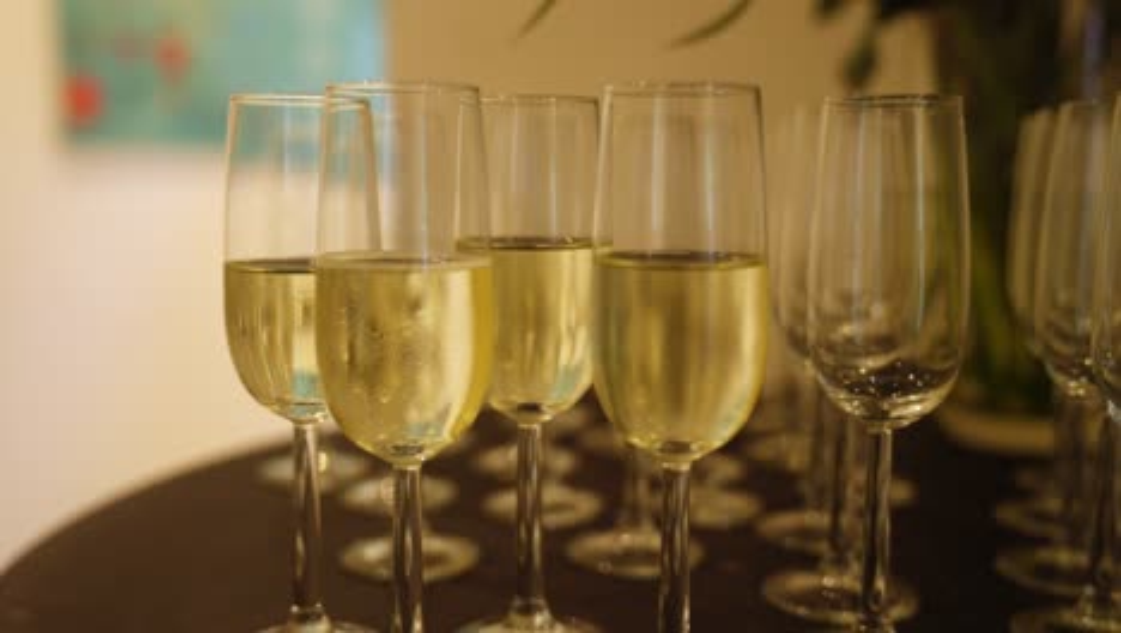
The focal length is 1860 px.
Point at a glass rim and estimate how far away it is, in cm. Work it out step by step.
Position in the image: (681, 89)
Edge pixels: (604, 89), (760, 92)
Apparent span = √((760 - 604)² + (92 - 89)²) = 156 px
True span ≈ 4.8 cm
Distance from the camera = focal length · true span / apparent span = 1860 · 4.8 / 156 = 57.2 cm
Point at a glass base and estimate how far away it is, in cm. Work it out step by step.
Position in the image: (832, 598)
Edge pixels: (762, 591), (916, 605)
Apparent span = √((916 - 762)² + (605 - 591)²) = 155 px
True span ≈ 5.6 cm
Distance from the camera = focal length · true span / apparent span = 1860 · 5.6 / 155 = 67.2 cm
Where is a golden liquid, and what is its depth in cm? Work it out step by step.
Position in the image: (403, 348)
Edge pixels: (401, 260), (410, 463)
Apparent span = √((410 - 401)² + (463 - 260)²) = 203 px
True span ≈ 6.2 cm
Distance from the camera = focal length · true span / apparent span = 1860 · 6.2 / 203 = 56.8 cm
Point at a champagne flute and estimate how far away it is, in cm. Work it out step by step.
Position in the image: (1064, 332)
Edge pixels: (1055, 591), (1079, 101)
Apparent span = √((1079 - 1055)² + (591 - 101)²) = 491 px
True span ≈ 18.2 cm
Distance from the camera = focal length · true span / apparent span = 1860 · 18.2 / 491 = 68.9 cm
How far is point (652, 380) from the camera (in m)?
0.567
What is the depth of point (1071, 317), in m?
0.676
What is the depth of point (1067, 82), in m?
0.953
